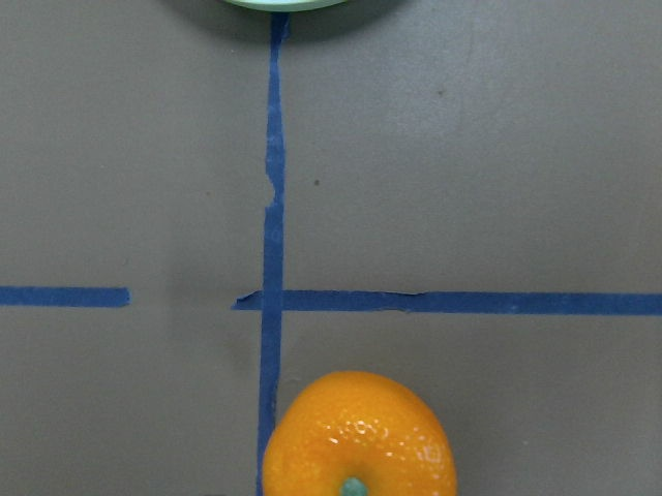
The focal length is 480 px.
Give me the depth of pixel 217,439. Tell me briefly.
Roughly 227 millimeters from the viewpoint.
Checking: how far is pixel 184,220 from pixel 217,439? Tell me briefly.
roughly 107 millimeters
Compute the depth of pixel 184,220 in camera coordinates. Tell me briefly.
Looks like 239 millimeters.
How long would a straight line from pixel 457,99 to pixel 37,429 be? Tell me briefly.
Best guess: 263 millimeters.
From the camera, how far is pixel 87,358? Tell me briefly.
237 millimeters, roughly.
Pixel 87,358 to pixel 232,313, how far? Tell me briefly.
Estimated: 77 millimeters.
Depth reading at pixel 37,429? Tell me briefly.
236 millimeters or so.
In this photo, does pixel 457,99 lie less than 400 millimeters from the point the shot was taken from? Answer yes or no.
yes
